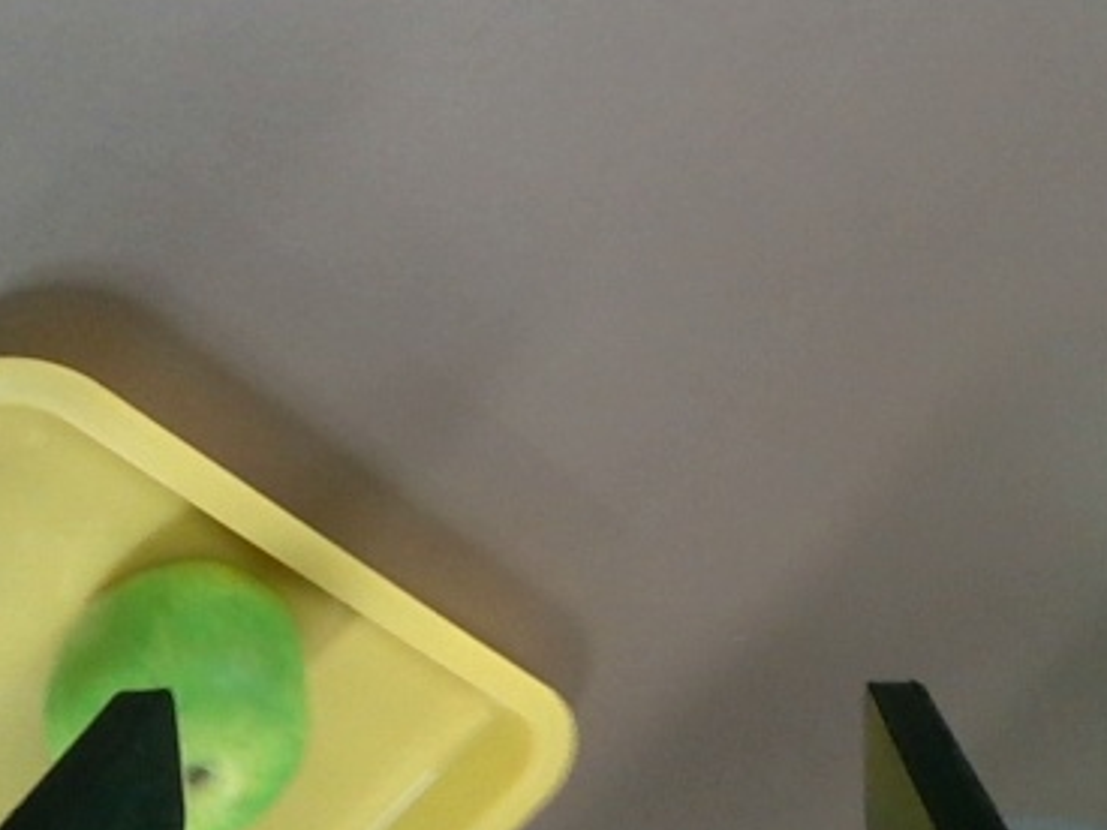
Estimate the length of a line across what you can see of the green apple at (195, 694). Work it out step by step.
Actual size ≈ 7.8 cm
Edge pixels: (83, 618), (297, 762)
Size in the image = √((297 - 83)² + (762 - 618)²) = 258 px
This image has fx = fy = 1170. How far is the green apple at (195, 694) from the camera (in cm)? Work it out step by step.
Depth = focal length × actual size / size in the image = 1170 × 7.8 / 258 = 35.4 cm
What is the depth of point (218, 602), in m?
0.35
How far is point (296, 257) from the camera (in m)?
0.36
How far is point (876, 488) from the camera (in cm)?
47.0
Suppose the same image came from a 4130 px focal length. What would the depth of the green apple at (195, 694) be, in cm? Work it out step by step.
Depth = focal length × actual size / size in the image = 4130 × 7.8 / 258 = 124.9 cm
